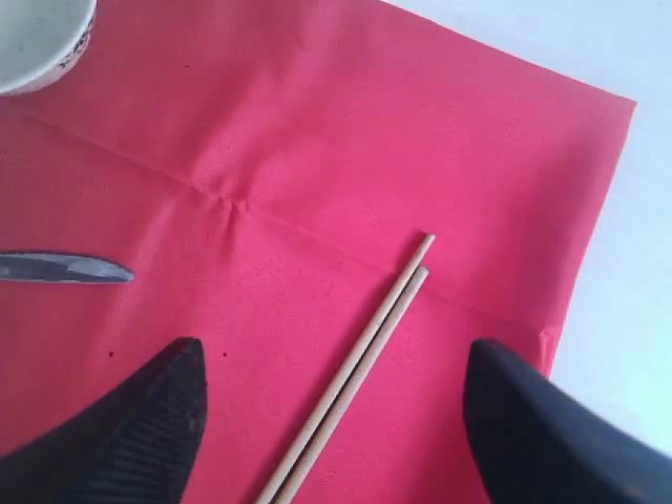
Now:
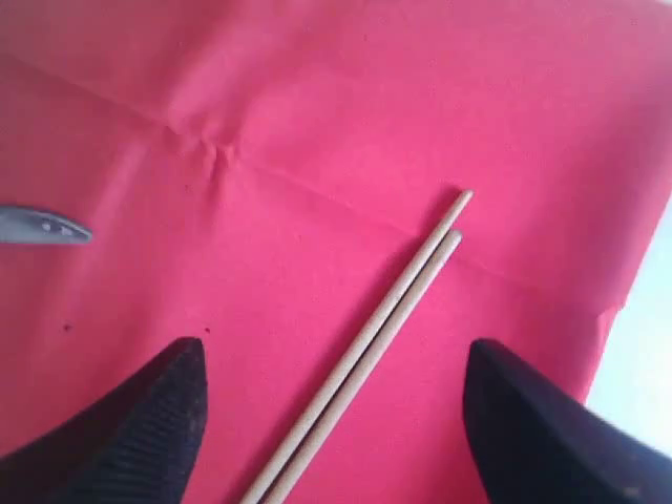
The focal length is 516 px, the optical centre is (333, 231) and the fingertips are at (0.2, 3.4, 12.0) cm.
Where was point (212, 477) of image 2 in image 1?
[228, 482]
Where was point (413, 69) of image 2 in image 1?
[385, 138]
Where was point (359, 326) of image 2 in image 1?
[348, 348]
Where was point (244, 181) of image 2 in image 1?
[253, 229]
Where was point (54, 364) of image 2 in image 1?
[100, 385]
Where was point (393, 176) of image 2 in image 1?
[372, 224]
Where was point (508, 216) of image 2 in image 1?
[465, 255]
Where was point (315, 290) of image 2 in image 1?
[312, 319]
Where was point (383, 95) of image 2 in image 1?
[363, 159]
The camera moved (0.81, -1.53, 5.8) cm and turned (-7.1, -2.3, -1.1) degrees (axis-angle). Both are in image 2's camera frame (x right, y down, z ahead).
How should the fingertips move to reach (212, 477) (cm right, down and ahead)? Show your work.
Same point in image 1: (228, 482)
Lens distortion: small
Without the rotation = (228, 482) rotated by (7.1, 2.3, 1.1) degrees = (250, 404)
Shift in y = 404 - 477 = -73 px
Pixels from centre = 404 - 231 = 173 px
Depth = (focal length · move down - pixels from centre · move ahead) / shift = (516 · (-1.53) - 173 · 5.8) / (-73) = (-789.48 - 1003.4) / (-73) = -1792.88 / (-73) = 24.6 cm
Right of the camera ≈ -5.7 cm
Down from the camera ≈ 11.5 cm
Offset = (right, down, depth) - fingertips = (-5.7, 11.5, 24.6) - (0.2, 3.4, 12.0) = (-5.9, 8.1, 12.6) cm
Between the fingers? no
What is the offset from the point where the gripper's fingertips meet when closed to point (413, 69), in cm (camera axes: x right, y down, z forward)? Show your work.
Same point in image 1: (385, 138)
Lens distortion: small
Without the rotation = (385, 138) rotated by (7.1, 2.3, 1.1) degrees = (410, 71)
Shift in x = 410 - 413 = -3 px, too small to triangulate
Depth by eye ≈ 25.1 cm
Right of the camera = (x - centre x) · depth / focal length = (413 - 333) · 25.1 / 516 = 3.9 cm
Down from the camera = (y - centre y) · depth / focal length = (69 - 231) · 25.1 / 516 = -7.9 cm
Offset = (right, down, depth) - fingertips = (3.9, -7.9, 25.1) - (0.2, 3.4, 12.0) = (3.7, -11.3, 13.1) cm
Between the fingers? no
